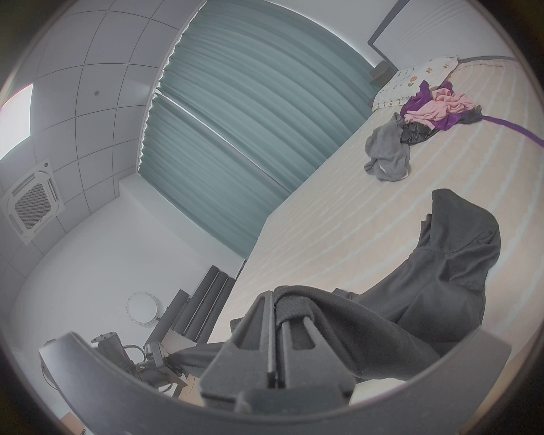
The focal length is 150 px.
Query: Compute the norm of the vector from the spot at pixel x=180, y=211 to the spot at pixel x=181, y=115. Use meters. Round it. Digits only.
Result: 1.6
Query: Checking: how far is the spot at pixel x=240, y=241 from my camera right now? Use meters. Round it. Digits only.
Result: 2.5
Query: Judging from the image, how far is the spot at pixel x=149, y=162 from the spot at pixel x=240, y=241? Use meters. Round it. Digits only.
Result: 2.2
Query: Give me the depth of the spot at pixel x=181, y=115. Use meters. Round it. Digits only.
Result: 1.5
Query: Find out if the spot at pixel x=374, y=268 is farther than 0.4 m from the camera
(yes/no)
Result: no
